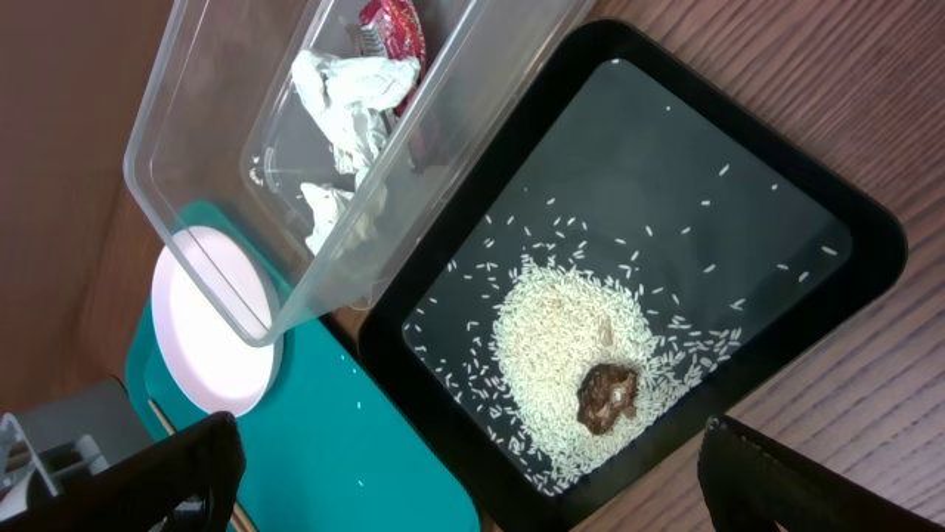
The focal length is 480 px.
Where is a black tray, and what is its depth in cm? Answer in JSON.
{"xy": [858, 226], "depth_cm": 23.0}
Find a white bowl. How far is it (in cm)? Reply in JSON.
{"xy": [225, 370], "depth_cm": 48.5}
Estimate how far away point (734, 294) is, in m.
0.261
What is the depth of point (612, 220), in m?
0.287
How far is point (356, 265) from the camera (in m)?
0.311
